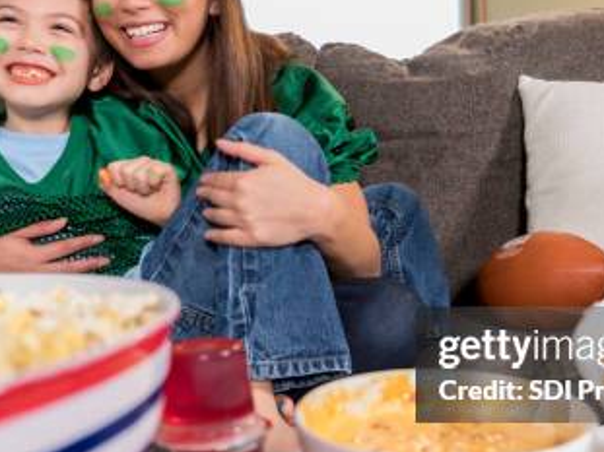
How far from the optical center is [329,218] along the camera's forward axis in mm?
1055

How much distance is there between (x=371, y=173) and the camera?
161 cm

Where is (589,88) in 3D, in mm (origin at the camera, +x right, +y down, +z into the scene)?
(544, -260, 1549)

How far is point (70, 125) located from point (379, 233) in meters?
0.53

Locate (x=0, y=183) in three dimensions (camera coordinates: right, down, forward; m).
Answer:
(-0.46, -0.06, 1.25)

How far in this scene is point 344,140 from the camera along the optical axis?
4.27ft

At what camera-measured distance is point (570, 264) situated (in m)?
1.27

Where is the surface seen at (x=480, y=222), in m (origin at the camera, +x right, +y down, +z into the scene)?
(0.35, -0.01, 1.61)

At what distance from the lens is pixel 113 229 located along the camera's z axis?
1258mm

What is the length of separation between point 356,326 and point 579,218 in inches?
23.3

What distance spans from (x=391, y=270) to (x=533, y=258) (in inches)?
8.9

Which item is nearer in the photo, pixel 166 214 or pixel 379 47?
pixel 166 214

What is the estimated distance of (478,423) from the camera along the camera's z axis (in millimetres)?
490

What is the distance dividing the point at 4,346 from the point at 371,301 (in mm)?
772

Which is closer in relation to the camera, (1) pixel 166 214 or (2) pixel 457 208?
(1) pixel 166 214

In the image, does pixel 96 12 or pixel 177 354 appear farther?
pixel 96 12

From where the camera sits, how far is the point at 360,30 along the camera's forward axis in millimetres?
5121

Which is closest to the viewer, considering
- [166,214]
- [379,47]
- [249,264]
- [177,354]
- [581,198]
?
[177,354]

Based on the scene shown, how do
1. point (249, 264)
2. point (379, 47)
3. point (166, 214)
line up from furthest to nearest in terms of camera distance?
point (379, 47), point (166, 214), point (249, 264)

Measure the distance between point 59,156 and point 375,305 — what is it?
1.88 ft

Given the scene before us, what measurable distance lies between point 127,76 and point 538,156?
766 millimetres

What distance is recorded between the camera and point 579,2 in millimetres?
5283

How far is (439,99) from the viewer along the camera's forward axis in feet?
5.26
